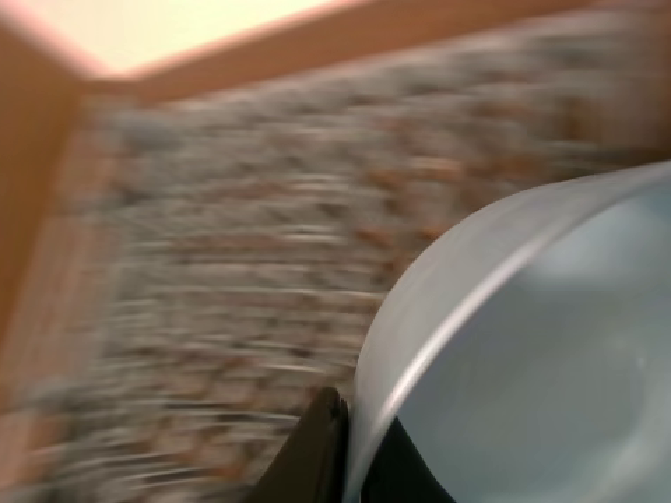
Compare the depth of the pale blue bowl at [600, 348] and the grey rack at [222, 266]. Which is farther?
It would be the grey rack.
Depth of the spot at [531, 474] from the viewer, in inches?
The camera is 5.2 in from the spot at [531, 474].
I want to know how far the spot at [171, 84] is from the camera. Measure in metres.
It's about 0.590 m away.
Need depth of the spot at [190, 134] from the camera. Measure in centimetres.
About 50.2 cm.
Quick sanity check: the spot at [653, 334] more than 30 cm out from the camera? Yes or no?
No
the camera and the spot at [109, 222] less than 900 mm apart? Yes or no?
Yes
